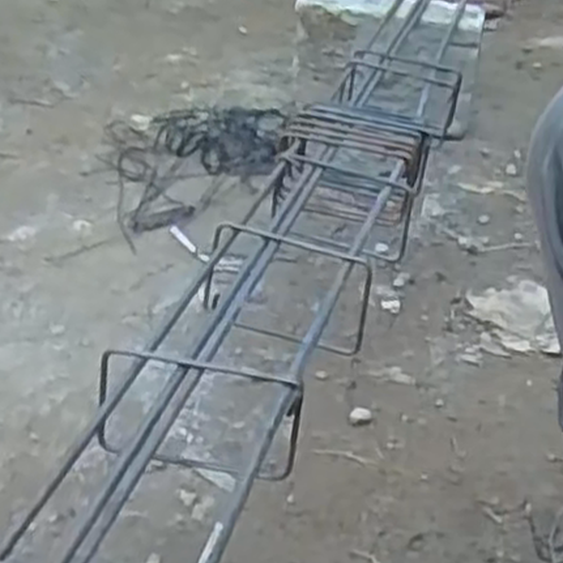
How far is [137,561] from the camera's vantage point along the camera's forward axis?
0.80 metres

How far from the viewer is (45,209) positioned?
4.206 feet

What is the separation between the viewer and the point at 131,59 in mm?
1723

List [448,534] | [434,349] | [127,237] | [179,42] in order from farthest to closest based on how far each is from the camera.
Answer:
[179,42] → [127,237] → [434,349] → [448,534]

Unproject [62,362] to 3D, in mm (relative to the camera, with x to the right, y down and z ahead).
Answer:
(-218, 79, 1000)

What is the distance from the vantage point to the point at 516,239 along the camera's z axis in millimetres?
1212

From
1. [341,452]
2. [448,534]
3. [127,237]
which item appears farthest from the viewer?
[127,237]

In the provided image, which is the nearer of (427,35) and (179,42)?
(427,35)

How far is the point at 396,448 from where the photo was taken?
0.91m

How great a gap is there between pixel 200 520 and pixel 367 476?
156 millimetres

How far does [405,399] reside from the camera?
972 millimetres

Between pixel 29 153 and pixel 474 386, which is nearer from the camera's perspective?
pixel 474 386

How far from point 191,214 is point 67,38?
731 mm

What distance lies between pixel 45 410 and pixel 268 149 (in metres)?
0.56

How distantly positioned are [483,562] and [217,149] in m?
0.77

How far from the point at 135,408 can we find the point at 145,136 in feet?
1.90

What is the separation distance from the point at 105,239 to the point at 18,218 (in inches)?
5.10

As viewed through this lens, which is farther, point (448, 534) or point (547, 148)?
point (448, 534)

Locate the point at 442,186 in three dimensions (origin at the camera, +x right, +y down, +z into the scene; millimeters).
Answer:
(229, -135, 1327)

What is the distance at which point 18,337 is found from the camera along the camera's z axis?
3.425 feet

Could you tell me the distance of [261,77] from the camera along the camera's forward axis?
1.66m

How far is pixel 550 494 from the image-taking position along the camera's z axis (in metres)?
0.87

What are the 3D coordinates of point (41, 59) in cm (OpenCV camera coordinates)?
(-43.5, -40.6, 174.5)
